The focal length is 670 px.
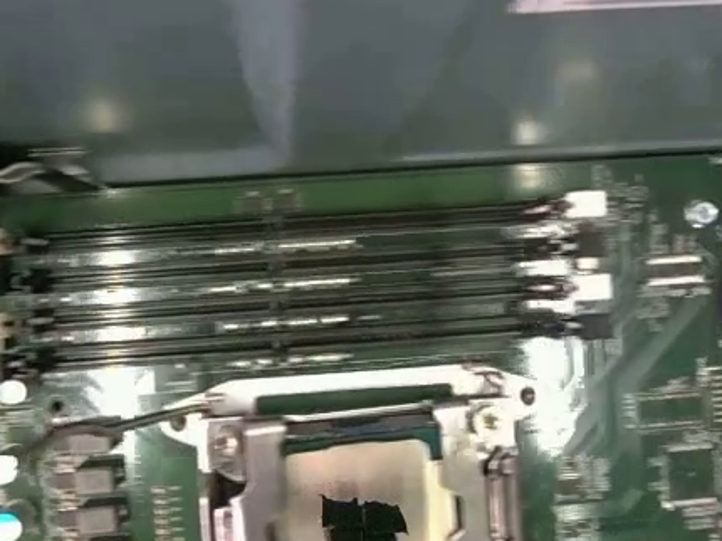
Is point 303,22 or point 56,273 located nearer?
point 303,22

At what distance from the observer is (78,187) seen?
17.4 centimetres

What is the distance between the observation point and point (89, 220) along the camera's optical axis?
17.3 centimetres

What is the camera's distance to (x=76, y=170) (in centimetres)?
16.8

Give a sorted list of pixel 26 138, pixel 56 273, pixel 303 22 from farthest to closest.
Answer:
pixel 56 273 > pixel 26 138 > pixel 303 22

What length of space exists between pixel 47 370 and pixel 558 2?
6.02 inches

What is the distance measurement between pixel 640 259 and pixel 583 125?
56 mm

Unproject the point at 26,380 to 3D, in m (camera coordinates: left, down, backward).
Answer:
(0.089, 0.029, -0.170)

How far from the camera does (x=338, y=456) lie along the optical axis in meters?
0.173

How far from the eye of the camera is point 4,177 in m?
0.153

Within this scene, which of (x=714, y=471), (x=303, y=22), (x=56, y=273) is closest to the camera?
(x=303, y=22)

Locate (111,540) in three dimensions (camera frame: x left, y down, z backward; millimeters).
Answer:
(66, 71, -171)

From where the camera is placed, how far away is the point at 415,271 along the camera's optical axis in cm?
18.2

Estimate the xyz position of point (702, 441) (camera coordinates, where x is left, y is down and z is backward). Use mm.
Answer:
(-96, 48, -192)

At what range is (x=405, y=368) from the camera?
18.2 cm

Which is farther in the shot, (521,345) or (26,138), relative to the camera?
(521,345)

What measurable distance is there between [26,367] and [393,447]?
0.096 metres

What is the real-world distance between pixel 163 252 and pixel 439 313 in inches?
2.99

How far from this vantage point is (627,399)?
0.190m

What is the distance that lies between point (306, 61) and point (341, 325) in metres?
0.095

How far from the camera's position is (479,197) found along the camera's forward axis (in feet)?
0.602

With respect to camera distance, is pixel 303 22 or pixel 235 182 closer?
pixel 303 22

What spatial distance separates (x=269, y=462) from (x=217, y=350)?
0.033m
